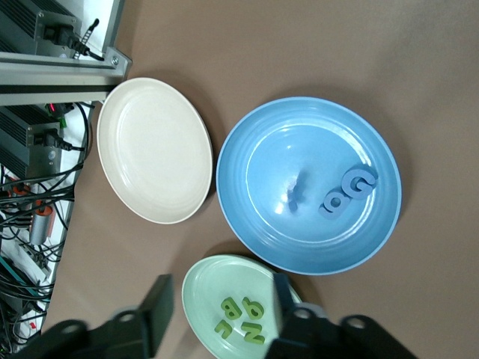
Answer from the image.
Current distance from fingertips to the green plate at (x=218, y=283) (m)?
0.275 meters

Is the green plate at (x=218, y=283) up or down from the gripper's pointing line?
down

